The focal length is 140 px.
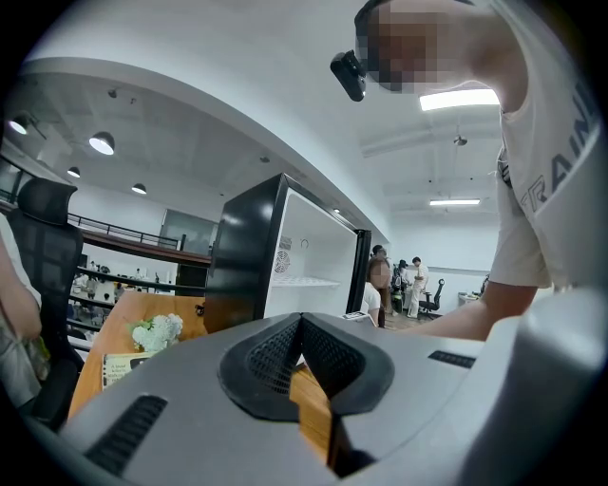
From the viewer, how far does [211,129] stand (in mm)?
1817

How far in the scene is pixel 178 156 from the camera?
237.5cm

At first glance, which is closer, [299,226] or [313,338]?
[313,338]

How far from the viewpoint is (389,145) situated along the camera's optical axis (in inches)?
83.49

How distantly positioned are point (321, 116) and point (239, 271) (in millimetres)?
2280

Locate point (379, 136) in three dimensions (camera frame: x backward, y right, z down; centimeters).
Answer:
(-209.7, 147.9, -199.8)

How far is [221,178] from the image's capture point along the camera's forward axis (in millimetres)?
3395

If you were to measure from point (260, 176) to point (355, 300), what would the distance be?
3511mm

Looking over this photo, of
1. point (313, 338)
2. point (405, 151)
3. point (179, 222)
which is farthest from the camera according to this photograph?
point (179, 222)

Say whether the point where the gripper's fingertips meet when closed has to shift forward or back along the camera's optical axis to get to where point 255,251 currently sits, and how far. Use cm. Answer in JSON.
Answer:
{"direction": "forward", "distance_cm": 15.1}

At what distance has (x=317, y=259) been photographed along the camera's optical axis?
0.618m

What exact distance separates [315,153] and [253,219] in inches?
63.74

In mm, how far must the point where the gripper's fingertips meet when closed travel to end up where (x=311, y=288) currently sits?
518

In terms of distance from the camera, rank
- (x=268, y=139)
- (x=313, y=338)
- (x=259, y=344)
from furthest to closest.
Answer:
(x=268, y=139)
(x=313, y=338)
(x=259, y=344)

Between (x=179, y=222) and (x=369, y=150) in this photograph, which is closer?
(x=369, y=150)

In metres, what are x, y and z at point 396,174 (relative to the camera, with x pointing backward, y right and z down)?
(-2.799, 2.265, -1.627)

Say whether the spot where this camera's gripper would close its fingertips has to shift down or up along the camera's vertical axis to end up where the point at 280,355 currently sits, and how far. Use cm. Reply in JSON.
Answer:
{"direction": "down", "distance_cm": 1.8}

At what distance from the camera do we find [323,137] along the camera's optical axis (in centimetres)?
162.4

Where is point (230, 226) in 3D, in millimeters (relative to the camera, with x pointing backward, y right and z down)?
(-377, -194, -48)

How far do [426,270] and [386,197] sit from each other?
7.833 feet

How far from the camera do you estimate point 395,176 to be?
2.871 meters

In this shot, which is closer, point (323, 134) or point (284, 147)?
point (284, 147)

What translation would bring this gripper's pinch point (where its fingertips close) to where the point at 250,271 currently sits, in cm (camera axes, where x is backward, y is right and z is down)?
(-14.9, -10.1, -0.2)

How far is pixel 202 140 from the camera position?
2.059 meters

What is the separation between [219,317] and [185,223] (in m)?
5.033

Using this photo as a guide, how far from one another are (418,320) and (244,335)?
15.037 feet

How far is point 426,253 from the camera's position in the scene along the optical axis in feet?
11.312
